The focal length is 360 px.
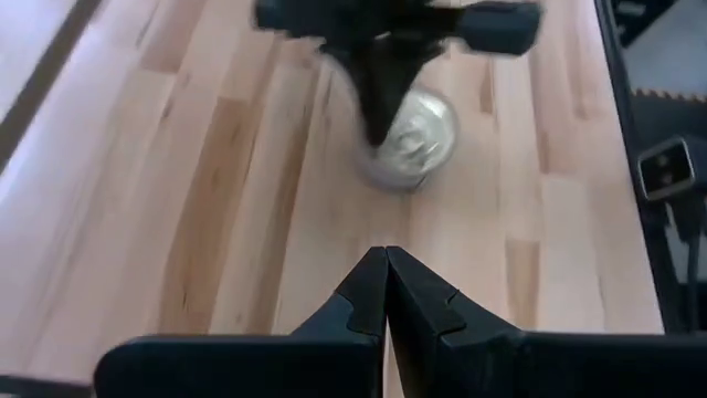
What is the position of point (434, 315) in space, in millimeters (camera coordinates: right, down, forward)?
(14, 20, 64)

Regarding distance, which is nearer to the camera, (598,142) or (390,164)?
(390,164)

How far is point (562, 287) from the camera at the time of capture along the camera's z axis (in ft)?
0.952

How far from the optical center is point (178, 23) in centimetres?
35.4

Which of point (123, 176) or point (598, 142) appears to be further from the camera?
point (598, 142)

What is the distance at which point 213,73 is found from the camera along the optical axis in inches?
13.19

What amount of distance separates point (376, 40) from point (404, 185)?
0.126 meters

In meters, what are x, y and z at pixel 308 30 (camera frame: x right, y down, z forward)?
(-0.029, -0.107, 0.222)

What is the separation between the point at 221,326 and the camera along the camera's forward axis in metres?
0.253

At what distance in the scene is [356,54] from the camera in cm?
22.4

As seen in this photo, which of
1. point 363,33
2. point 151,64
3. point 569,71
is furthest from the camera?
point 569,71

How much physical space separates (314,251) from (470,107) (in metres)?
0.208

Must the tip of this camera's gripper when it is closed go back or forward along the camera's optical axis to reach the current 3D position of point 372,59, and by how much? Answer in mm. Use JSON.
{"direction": "forward", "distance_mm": 115}

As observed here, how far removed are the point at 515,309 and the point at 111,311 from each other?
0.299 m

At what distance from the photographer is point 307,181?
0.303 m

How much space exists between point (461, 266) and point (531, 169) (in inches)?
4.78

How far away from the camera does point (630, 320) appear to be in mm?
285

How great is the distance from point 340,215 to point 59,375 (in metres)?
0.218

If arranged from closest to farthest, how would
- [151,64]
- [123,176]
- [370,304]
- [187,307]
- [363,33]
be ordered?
1. [370,304]
2. [363,33]
3. [187,307]
4. [123,176]
5. [151,64]

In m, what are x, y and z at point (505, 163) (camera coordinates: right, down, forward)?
(0.139, -0.036, 0.330)

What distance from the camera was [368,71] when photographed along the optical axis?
0.753ft

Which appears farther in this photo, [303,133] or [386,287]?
[303,133]

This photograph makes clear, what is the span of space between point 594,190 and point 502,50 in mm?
225

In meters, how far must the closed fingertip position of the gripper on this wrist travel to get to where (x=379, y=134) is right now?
0.166

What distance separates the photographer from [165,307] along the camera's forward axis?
9.99 inches

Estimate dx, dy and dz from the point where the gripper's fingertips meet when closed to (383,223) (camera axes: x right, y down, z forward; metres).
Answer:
(0.013, -0.002, 0.186)

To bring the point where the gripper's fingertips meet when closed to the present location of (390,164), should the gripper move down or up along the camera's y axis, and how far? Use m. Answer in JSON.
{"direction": "up", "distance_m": 0.050}
